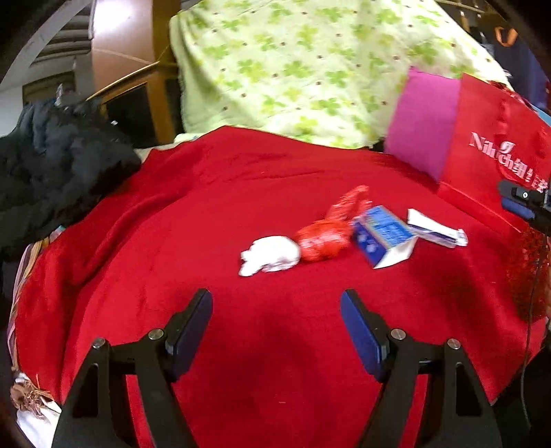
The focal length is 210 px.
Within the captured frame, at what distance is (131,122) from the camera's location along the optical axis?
0.706 metres

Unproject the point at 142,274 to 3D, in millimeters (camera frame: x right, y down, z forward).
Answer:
(-219, 63, 298)

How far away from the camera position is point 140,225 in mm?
403

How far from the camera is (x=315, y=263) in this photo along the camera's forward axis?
289mm

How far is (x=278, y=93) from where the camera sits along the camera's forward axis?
773mm

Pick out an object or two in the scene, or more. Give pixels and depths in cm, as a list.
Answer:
- flattened white packet (435, 231): 27.7 cm
- blue-and-white carton (382, 236): 26.1 cm
- red foil wrapper (323, 237): 27.7 cm
- red cloth (206, 220): 40.3 cm
- crumpled white tissue (269, 257): 27.3 cm

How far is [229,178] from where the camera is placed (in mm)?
528

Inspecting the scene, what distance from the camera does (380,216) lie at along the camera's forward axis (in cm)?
29.1

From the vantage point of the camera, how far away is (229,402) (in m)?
0.159

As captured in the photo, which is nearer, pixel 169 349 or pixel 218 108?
pixel 169 349

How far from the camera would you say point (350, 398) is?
0.500ft

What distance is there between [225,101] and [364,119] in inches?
24.61

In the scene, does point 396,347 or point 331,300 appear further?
point 331,300

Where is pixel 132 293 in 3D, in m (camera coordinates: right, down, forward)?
(-0.222, 0.089, 0.268)

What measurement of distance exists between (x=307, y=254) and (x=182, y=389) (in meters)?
0.231

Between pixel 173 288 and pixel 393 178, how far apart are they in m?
0.560

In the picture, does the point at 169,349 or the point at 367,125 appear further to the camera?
the point at 367,125

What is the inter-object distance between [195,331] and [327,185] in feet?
1.460
